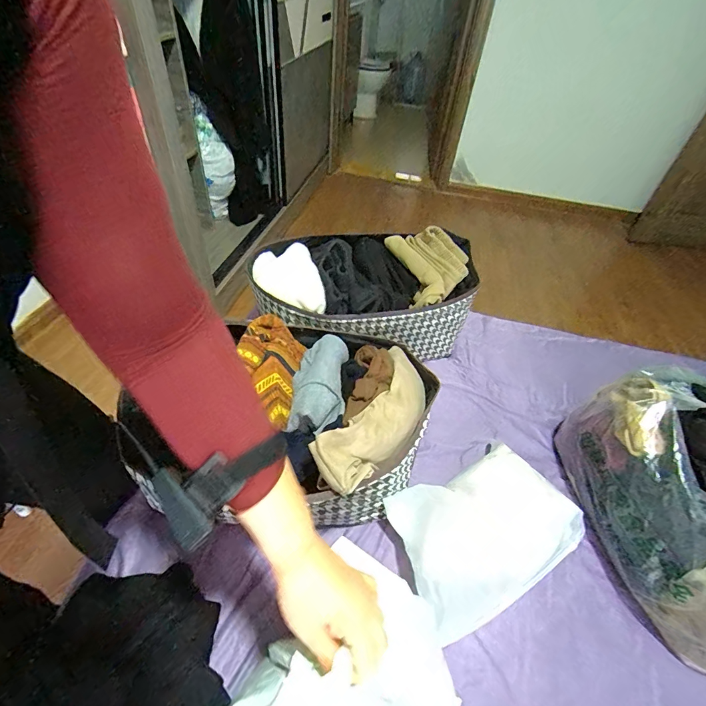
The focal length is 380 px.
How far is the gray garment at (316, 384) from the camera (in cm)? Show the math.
Edge pixels: (331, 334), (315, 435)
Real size ≈ 16.7 cm
Apparent size = √((331 - 315)² + (435 - 334)²) = 102 px
Depth = focal length · real size / apparent size = 380 · 16.7 / 102 = 62.2 cm
